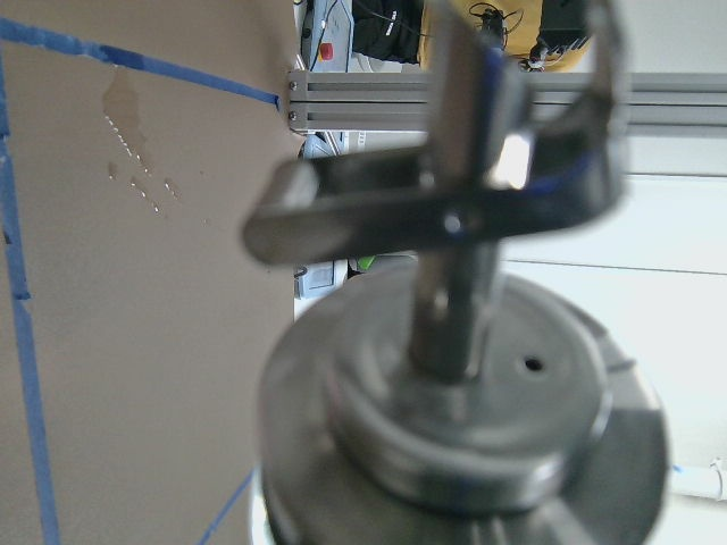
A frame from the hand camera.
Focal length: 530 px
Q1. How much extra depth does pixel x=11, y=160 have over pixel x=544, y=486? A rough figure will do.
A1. 14 cm

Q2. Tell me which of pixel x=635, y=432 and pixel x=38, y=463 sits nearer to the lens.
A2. Pixel x=635, y=432

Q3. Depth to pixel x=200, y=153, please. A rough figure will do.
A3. 43 cm

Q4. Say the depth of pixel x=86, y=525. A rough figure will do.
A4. 33 cm

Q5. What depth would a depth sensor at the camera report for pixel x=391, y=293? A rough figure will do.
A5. 15 cm

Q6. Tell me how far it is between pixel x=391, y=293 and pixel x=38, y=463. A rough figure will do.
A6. 25 cm

